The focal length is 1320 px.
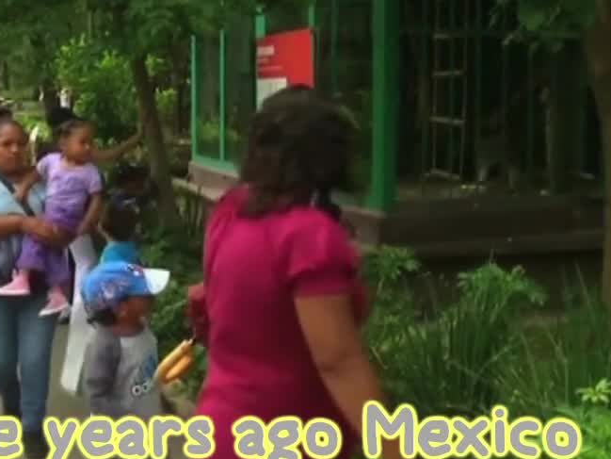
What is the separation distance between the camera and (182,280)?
8726 mm

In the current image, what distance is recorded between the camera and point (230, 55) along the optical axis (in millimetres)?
12483

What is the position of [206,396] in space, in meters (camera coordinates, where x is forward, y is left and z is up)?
(3.07, 0.23, -0.39)

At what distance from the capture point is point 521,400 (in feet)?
15.3

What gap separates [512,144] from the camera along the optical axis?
10.1m

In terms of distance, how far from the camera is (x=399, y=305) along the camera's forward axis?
693 cm

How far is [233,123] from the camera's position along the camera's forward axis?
12.6 metres

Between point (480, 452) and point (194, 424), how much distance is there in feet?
4.62

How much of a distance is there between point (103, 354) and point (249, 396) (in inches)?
67.0

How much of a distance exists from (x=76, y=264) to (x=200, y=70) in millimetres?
6962

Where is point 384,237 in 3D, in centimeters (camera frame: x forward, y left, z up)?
(929, -55, -6)

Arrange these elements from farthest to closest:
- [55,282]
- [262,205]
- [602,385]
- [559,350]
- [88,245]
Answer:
[88,245] > [55,282] > [559,350] > [602,385] > [262,205]

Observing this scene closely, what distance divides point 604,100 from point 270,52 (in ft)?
14.4

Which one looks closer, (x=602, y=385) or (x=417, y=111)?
(x=602, y=385)

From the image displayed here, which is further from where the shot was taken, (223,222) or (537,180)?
(537,180)

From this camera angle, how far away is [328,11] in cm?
993

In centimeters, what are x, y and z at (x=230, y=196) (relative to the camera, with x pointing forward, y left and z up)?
(304, 17, 8)

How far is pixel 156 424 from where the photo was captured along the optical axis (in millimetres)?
4334

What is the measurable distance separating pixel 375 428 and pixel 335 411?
0.14m

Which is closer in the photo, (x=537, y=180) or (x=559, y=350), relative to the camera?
(x=559, y=350)

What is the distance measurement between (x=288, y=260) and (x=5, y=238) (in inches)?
134

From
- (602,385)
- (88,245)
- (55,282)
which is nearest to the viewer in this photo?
(602,385)

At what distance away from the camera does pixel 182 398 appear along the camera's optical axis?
22.4ft
